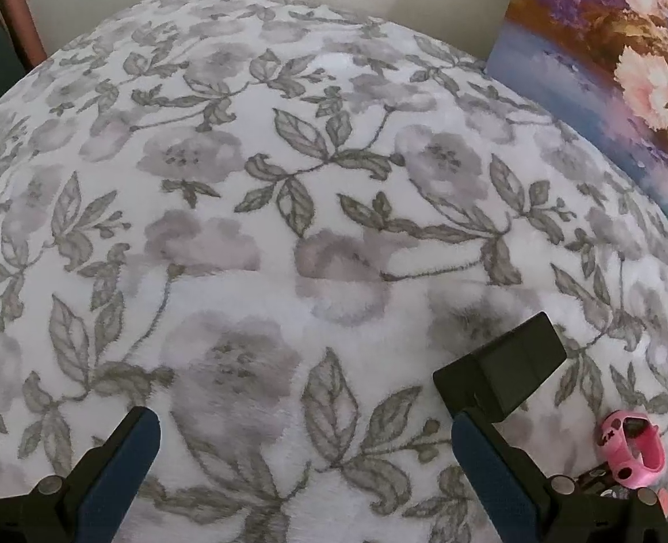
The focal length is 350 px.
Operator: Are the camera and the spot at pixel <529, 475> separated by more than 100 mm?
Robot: No
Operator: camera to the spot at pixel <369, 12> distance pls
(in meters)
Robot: 0.358 m
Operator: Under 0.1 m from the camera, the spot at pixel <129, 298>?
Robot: No
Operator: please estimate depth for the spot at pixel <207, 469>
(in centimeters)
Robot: 13.1 cm
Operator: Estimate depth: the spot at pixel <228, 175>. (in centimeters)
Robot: 20.2 cm
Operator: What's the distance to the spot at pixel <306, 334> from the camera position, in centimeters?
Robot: 16.3 cm
